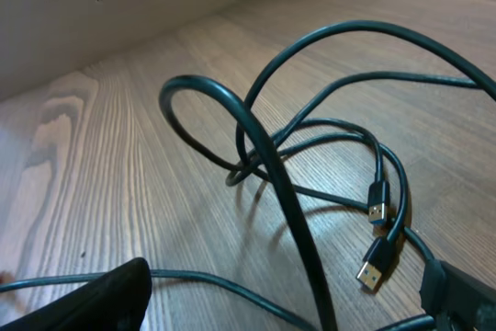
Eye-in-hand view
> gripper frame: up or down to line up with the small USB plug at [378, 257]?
Down
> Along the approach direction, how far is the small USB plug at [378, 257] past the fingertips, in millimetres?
70 mm
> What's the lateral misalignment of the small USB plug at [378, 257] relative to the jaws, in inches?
Right: 2.1 in
